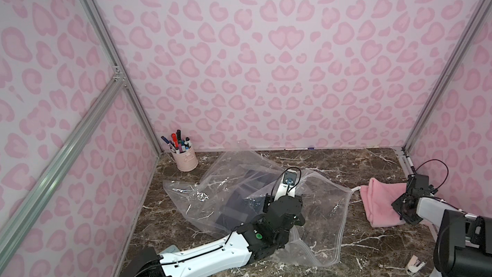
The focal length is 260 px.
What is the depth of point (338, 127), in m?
1.181
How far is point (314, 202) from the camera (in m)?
1.047
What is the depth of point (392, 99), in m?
1.072
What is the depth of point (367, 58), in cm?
94.7
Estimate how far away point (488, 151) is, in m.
0.827
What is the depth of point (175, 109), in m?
1.100
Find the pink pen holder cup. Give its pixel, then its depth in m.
(188, 160), 1.104 m
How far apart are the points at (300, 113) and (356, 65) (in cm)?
28.5
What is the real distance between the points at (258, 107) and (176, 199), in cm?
50.0
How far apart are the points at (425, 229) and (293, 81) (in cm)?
75.1
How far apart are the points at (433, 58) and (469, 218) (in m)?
0.674
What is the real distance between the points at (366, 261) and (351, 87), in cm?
65.9
